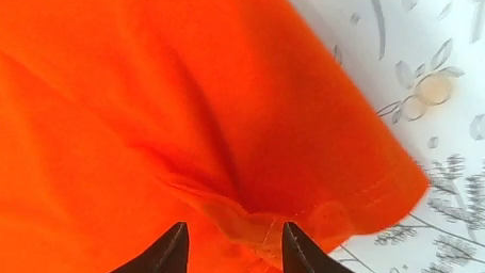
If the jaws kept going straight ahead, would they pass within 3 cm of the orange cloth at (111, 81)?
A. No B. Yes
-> A. No
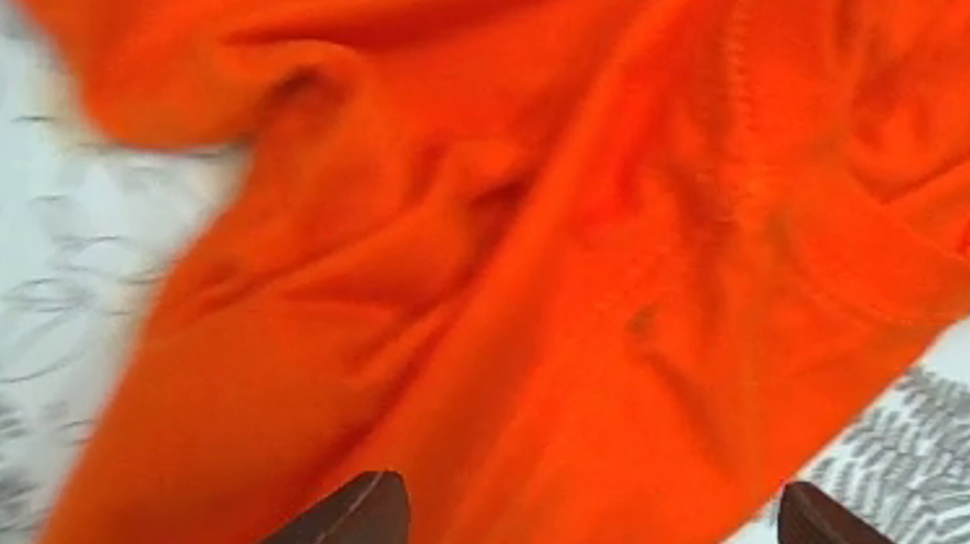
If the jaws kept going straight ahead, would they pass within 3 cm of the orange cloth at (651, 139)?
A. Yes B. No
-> A. Yes
